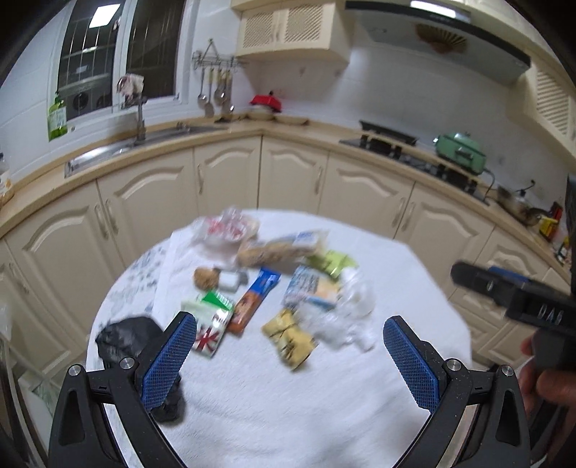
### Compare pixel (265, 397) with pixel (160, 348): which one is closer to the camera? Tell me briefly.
It looks like pixel (160, 348) is nearer.

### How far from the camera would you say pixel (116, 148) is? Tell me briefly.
683 mm or so.

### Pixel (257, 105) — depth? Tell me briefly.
I'd estimate 1407 mm.

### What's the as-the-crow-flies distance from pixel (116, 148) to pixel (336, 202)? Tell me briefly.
Around 1046 mm.

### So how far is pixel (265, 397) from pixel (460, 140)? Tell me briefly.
I get 1118 mm.

